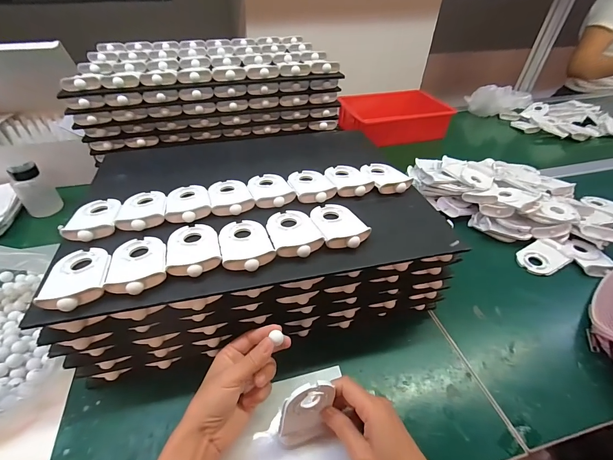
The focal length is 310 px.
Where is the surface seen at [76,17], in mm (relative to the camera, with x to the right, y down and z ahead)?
(-971, -891, 1251)

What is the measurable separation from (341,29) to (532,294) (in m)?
1.113

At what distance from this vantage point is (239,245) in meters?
0.356

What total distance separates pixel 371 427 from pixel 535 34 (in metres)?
1.352

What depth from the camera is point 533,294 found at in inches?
19.98

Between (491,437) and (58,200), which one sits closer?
(491,437)

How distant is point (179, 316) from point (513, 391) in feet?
1.367

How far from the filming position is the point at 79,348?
0.306m

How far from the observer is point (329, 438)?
0.333 meters

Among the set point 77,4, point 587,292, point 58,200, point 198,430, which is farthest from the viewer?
point 77,4

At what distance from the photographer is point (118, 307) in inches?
11.60

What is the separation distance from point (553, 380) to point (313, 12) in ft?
4.061

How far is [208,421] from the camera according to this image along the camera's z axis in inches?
11.17

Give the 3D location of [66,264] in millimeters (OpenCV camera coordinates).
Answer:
(-264, 38, 322)

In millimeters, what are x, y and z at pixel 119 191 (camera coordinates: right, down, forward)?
(-276, -57, 438)

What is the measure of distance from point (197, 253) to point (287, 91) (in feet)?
1.257

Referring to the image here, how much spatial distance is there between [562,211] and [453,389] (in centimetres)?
41.9

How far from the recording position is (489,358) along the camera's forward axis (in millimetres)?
425

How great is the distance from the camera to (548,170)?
101.3cm

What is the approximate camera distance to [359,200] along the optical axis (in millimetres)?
449

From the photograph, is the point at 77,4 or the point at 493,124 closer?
the point at 493,124

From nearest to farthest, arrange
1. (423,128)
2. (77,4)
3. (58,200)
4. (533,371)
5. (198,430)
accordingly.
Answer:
(198,430) < (533,371) < (58,200) < (423,128) < (77,4)

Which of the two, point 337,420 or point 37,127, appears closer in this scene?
point 337,420
